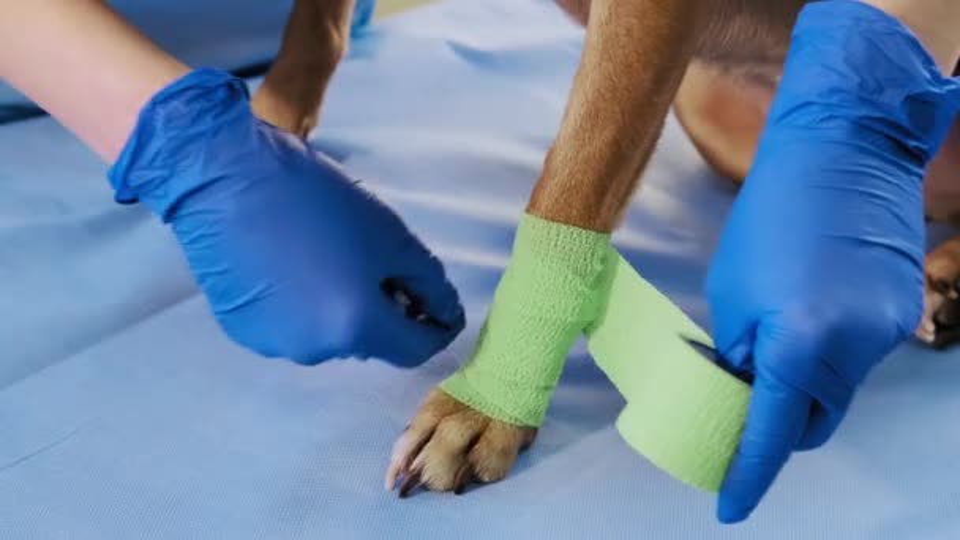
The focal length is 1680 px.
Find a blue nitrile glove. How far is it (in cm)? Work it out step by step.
Pixel: (283, 234)
Endpoints: (141, 114), (431, 354)
Size in pixels = sqrt((431 - 141)^2 + (354 - 114)^2) = 376 px
True size: about 15.5 cm
Depth = focal length * true size / size in pixels = 1680 * 15.5 / 376 = 69.3 cm
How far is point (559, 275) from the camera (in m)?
0.69
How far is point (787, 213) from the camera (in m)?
0.61
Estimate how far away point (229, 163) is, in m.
0.68
